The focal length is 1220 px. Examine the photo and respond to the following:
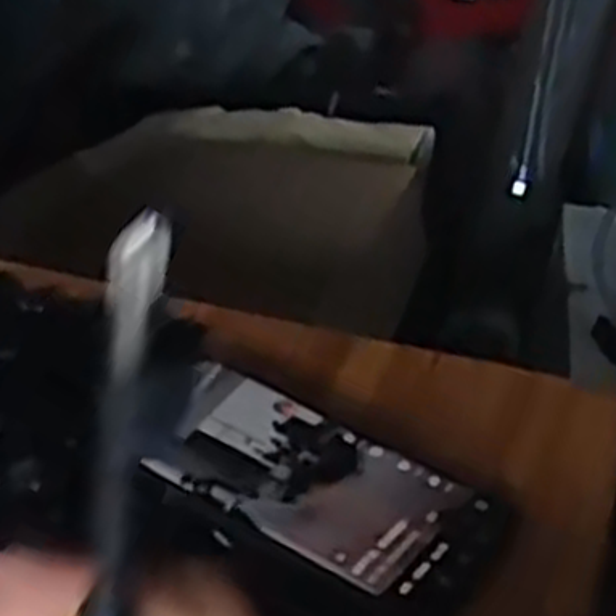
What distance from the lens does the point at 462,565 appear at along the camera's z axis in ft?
1.479

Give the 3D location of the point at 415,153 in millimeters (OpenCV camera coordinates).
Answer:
(116, -166, 1307)

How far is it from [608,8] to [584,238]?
0.738 ft

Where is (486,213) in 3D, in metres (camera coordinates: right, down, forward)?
(0.199, -0.106, 1.348)

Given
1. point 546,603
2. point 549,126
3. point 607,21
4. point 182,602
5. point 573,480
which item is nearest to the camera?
point 182,602

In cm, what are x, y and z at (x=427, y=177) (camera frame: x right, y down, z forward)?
(13.0, -14.2, 131.9)

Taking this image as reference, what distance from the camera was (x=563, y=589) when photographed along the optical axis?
0.457 meters

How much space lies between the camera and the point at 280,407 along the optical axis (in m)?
0.518

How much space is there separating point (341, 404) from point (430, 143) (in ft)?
2.653

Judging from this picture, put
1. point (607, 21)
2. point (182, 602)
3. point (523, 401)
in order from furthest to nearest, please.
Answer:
point (607, 21) → point (523, 401) → point (182, 602)

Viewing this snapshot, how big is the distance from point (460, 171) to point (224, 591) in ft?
3.626

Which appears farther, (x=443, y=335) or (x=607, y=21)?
(x=443, y=335)

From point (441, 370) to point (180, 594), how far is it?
345 mm

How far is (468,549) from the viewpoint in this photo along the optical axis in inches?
17.98

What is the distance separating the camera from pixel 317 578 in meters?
0.437

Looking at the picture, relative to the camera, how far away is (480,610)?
43.5 centimetres

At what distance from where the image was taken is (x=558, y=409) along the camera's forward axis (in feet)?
1.851

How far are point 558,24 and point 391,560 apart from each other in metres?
0.896

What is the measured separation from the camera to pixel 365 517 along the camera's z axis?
0.462 m

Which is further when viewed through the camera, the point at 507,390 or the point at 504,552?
the point at 507,390

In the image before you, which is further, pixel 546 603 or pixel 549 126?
pixel 549 126

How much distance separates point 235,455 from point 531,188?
90.6 centimetres

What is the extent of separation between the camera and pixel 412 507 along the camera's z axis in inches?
18.59
